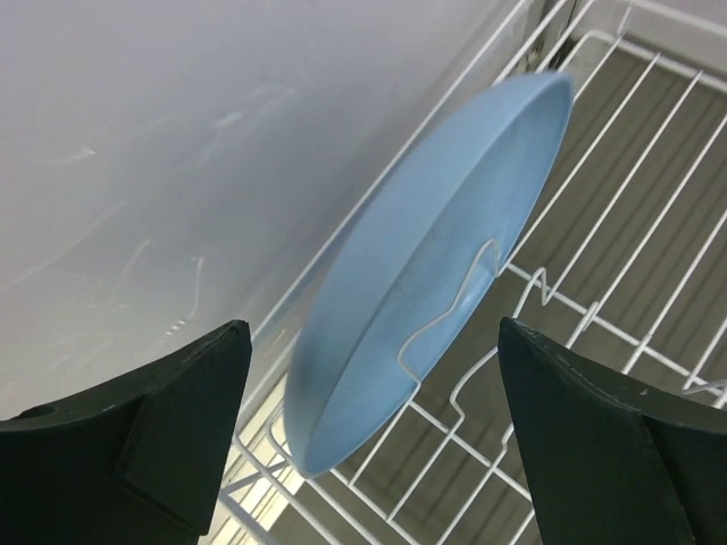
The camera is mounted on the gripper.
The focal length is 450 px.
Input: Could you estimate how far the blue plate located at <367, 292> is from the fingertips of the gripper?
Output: 3.4 cm.
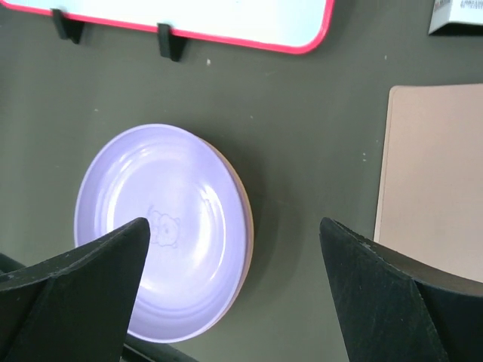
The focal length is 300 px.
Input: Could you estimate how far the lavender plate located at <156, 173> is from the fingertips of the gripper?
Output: 17.7 cm.
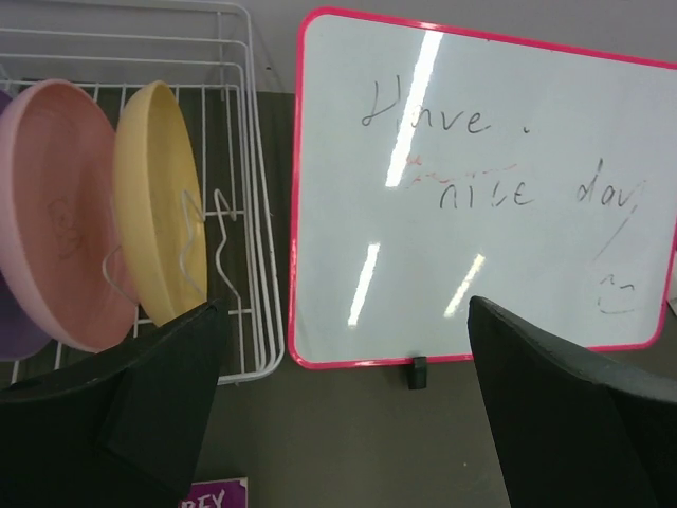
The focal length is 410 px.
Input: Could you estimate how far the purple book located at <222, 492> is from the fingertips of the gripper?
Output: 25.1 cm.
